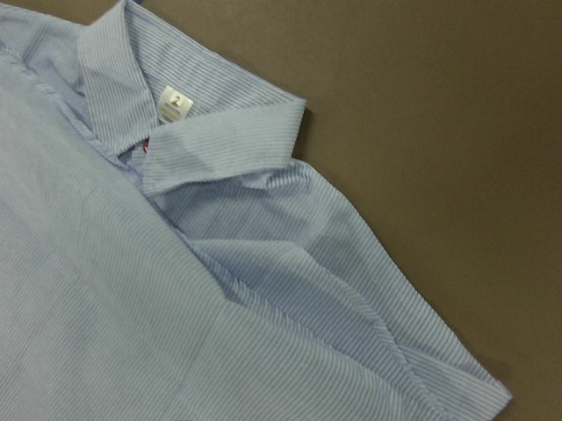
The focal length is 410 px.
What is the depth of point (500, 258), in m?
0.228
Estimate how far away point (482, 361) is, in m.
0.227
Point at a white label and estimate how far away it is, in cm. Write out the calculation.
Position in the image: (174, 105)
Edges: (163, 122), (180, 93)
Span in pixels = √((180 - 163)² + (122 - 93)²) = 34 px
Actual span ≈ 2.3 cm
Depth = focal length · actual span / span in pixels = 410 · 2.3 / 34 = 27.7 cm
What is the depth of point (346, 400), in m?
0.216
